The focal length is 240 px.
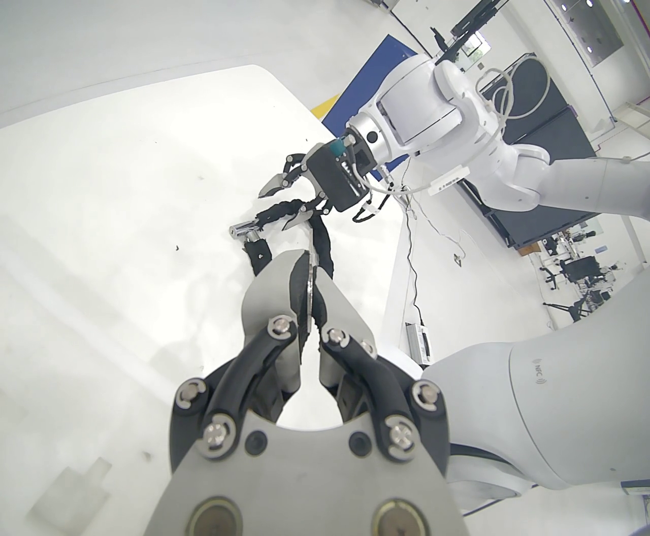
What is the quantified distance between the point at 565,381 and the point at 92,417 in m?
0.52

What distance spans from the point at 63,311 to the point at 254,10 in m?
3.42

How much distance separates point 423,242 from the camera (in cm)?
226.6

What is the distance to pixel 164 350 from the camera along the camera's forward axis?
25.3 cm

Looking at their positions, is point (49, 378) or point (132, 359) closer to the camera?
point (49, 378)

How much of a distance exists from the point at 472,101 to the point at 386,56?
0.91 meters

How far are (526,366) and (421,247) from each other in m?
2.03

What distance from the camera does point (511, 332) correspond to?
104.01 inches

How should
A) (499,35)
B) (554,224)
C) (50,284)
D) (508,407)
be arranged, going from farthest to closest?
(499,35) → (554,224) → (508,407) → (50,284)

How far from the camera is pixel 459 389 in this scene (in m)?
0.40

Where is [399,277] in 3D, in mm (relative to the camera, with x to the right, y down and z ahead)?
(650, 40, 1778)

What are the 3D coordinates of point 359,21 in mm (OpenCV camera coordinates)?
(921, -4773, 4304)

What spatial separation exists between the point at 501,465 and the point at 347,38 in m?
5.25

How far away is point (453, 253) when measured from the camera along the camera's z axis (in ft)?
8.53

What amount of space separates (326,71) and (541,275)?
16.673 ft

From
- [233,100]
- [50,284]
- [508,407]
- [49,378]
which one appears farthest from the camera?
[233,100]

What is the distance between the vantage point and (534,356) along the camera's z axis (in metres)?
0.34

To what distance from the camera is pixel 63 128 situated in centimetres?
28.1

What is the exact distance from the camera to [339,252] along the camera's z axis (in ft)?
1.62

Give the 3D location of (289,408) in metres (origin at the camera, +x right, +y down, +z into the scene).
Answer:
(-0.027, 0.173, 0.304)

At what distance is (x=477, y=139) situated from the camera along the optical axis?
31.0 cm

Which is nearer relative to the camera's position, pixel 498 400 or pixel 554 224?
pixel 498 400

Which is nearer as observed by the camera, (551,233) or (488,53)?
(551,233)
